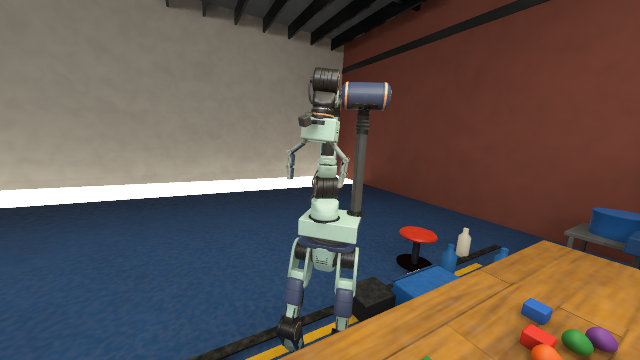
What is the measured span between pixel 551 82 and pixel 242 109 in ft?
21.761

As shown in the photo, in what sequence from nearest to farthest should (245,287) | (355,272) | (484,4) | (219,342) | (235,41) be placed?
(355,272) → (219,342) → (245,287) → (484,4) → (235,41)

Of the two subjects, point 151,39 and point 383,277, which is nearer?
point 383,277

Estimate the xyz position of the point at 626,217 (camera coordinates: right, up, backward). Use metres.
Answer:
(3.117, -0.381, -2.357)

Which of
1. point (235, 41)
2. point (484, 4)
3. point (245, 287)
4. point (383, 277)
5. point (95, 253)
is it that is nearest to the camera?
point (245, 287)

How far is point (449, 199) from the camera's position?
196.99 inches

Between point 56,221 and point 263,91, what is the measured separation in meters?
5.276

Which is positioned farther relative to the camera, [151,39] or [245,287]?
[151,39]

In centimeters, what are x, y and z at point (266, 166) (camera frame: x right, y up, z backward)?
(-170.9, 43.1, -740.4)

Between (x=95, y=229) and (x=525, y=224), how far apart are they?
6.577 meters

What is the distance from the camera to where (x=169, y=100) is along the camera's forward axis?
5.851 m

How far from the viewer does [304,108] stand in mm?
7677

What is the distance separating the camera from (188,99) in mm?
6045

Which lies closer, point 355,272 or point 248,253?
point 355,272

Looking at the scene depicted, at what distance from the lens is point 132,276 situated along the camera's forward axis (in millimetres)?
2230

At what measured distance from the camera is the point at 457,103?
4.759m

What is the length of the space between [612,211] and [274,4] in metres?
7.103

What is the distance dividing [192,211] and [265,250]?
2.032 metres

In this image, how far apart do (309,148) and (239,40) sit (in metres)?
3.704

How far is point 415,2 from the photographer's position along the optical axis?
4.893m

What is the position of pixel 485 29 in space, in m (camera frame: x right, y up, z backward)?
(3.040, 2.765, -4.259)

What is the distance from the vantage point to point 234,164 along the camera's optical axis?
6.910m

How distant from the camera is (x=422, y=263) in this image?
2669 mm
